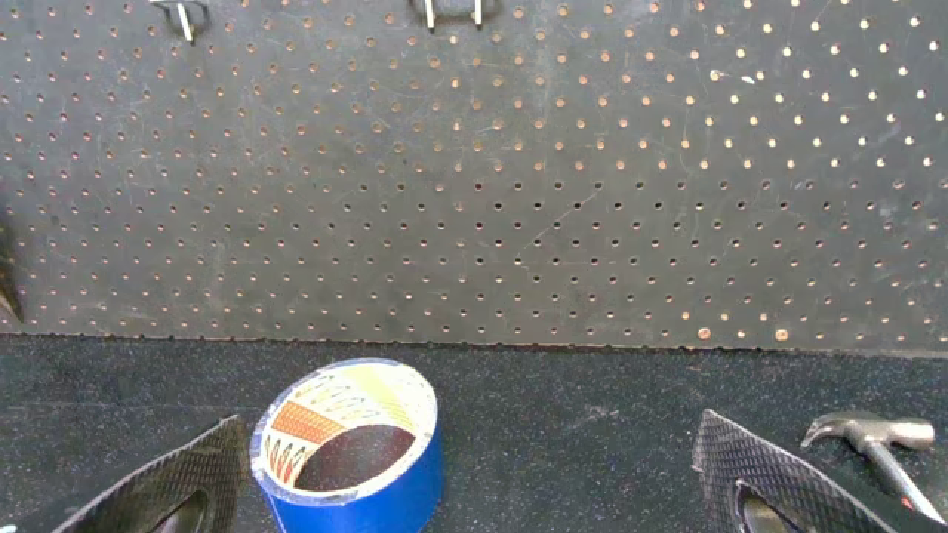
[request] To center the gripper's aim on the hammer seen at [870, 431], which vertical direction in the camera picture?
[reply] down
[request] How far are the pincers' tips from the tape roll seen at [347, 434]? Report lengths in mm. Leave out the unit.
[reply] 222
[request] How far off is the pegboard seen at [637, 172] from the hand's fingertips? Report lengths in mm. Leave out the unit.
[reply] 248
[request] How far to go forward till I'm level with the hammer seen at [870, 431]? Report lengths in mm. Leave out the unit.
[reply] 121
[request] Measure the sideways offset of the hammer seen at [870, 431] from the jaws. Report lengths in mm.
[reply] right 215
